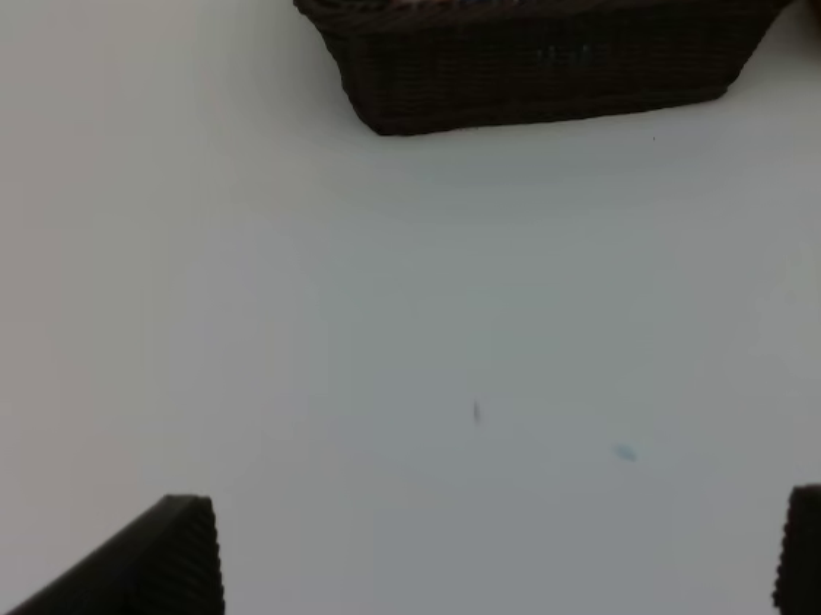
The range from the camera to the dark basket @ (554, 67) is 47.4 cm.
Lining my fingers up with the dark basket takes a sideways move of 4.2 cm right.
